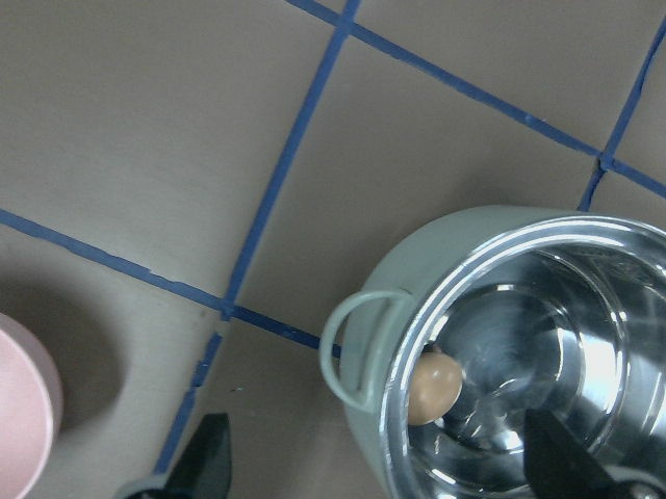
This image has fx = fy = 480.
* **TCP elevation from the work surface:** 9.0 inches.
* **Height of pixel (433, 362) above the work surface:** 2.9 inches.
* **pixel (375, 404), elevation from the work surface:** 5.0 inches.
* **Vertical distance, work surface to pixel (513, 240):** 5.2 inches.
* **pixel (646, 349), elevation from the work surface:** 3.0 inches.
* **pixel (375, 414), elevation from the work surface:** 5.0 inches.
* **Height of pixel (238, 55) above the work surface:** 0.0 inches.
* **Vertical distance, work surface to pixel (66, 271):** 0.0 inches.
